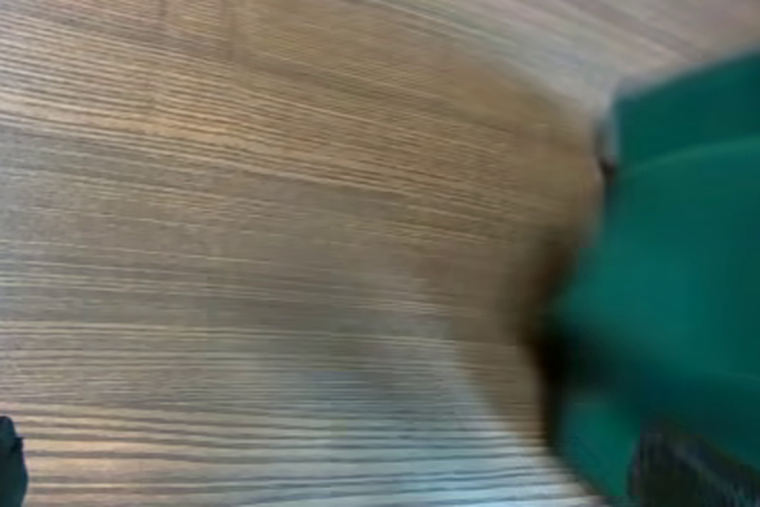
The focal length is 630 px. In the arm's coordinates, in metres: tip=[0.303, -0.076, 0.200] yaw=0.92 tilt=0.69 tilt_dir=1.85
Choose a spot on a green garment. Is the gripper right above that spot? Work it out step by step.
Green garment: at (753, 302)
Spot straight below the gripper: (123, 329)
Gap right in the picture ≈ 0.229 m
Gap up in the picture ≈ 0.015 m
Picture right, in the arm's axes = (cos(yaw), sin(yaw)) = (cos(0.92), sin(0.92)) = (0.606, 0.796)
Picture up, in the arm's axes = (-sin(yaw), cos(yaw)) = (-0.796, 0.606)
Move = gap right * picture right + gap up * picture up = 0.229 * (0.606, 0.796) + 0.015 * (-0.796, 0.606) = (0.127, 0.191) m
Target = tip + move = (0.303, -0.076) + (0.127, 0.191) = (0.430, 0.115) m
Length of the move = sqrt(0.127^2 + 0.191^2) = 0.229 m
Lined up (within 0.02 m)? 0.229 >= 0.02, so no
